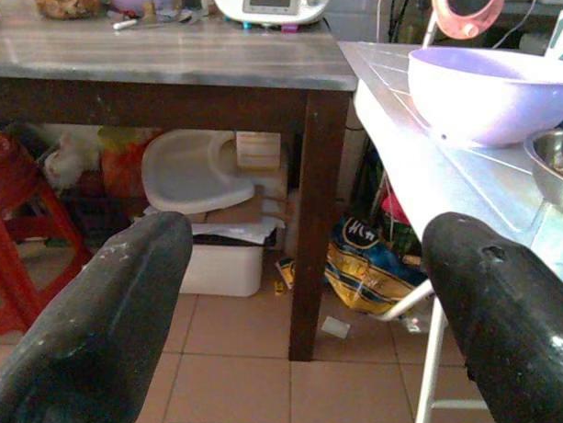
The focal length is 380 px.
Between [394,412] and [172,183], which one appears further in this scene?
[172,183]

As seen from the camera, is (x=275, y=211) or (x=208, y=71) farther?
(x=275, y=211)

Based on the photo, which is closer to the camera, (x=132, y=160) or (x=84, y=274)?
(x=84, y=274)

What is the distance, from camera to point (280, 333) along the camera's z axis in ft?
3.134

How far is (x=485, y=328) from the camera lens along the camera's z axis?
70 mm

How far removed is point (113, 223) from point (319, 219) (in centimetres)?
78.2

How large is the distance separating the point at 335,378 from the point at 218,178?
0.588m

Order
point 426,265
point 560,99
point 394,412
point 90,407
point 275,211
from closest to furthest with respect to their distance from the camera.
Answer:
1. point 90,407
2. point 426,265
3. point 560,99
4. point 394,412
5. point 275,211

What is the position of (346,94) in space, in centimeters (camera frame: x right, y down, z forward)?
(9.3, -16.6, 52.6)

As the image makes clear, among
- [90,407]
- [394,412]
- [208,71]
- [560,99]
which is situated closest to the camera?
[90,407]

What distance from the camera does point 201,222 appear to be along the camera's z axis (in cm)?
92.7

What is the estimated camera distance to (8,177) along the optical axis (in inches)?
31.12

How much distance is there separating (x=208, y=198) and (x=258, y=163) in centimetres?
19.7

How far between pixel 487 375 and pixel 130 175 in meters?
1.152

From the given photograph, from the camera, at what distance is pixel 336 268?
0.922m

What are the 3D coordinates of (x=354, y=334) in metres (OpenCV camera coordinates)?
(0.187, 0.317, 0.957)

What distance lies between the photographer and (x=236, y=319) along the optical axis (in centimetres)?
98.6

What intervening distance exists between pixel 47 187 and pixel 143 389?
3.269ft

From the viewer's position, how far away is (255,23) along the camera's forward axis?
2.611ft

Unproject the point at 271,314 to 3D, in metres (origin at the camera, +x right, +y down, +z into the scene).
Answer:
(-0.026, 0.277, 0.999)

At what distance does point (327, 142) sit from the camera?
0.565 meters

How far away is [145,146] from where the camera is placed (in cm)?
113.5

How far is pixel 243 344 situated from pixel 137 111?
2.033 ft
